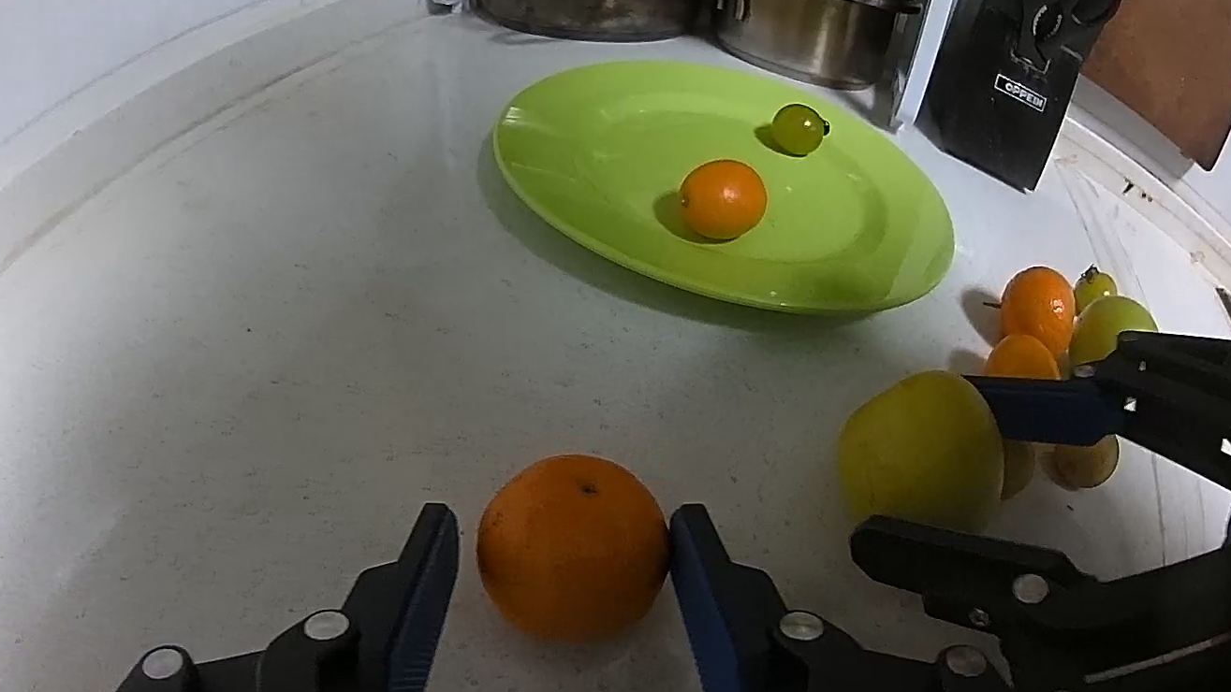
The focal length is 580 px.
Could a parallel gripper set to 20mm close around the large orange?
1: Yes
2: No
2: No
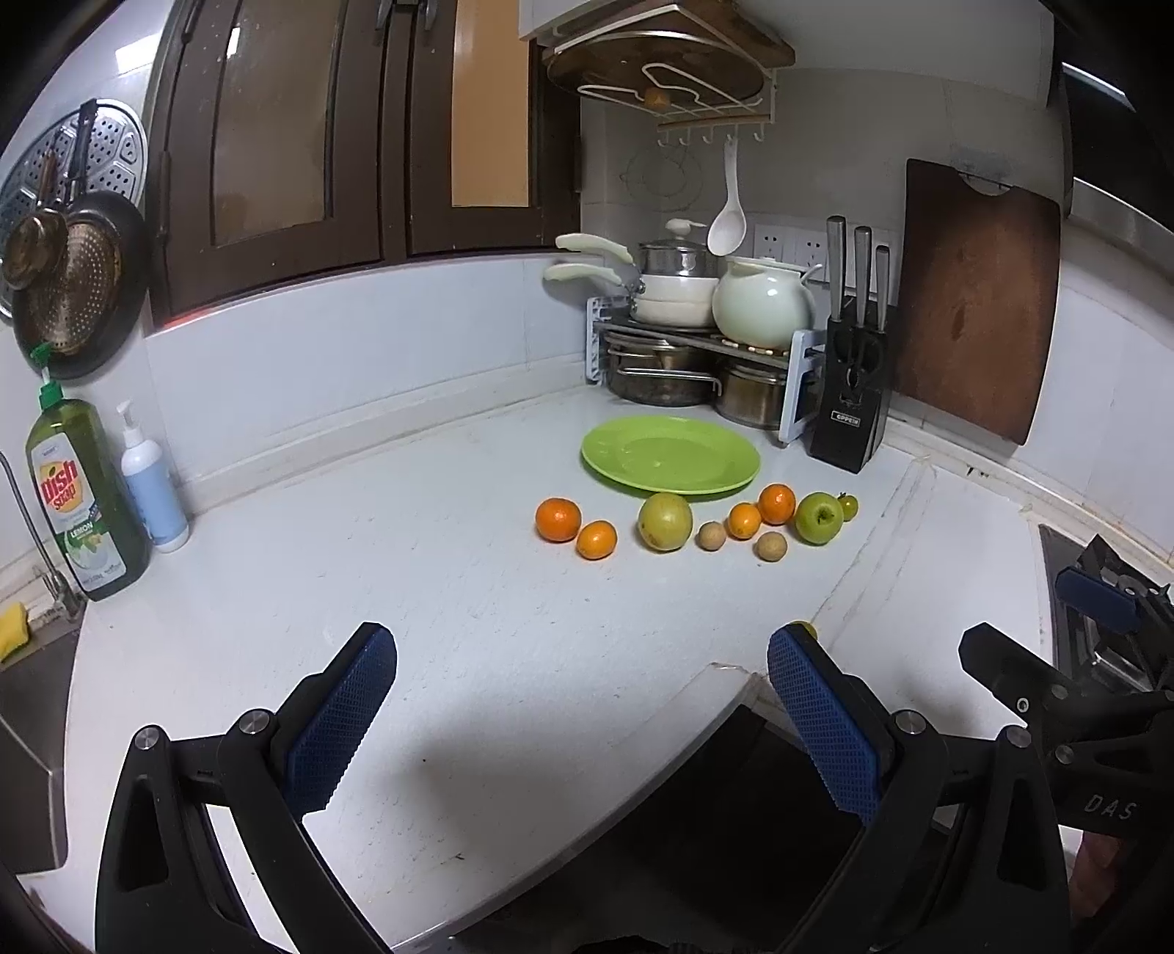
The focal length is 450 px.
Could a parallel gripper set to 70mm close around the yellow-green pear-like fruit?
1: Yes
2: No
1: Yes
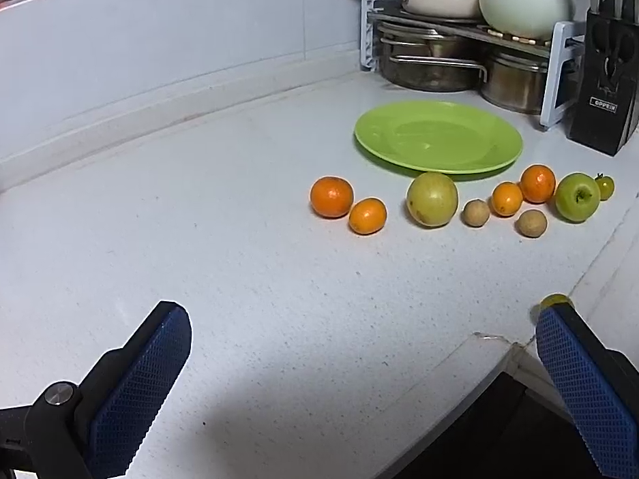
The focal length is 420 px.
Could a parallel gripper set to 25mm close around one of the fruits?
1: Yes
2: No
2: No
